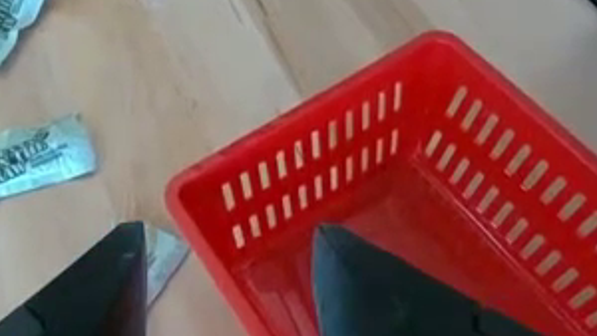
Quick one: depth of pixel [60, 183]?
10.0 inches
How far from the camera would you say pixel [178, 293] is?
9.3 inches
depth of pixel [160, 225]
9.8 inches
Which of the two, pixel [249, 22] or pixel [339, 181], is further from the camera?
Pixel [249, 22]
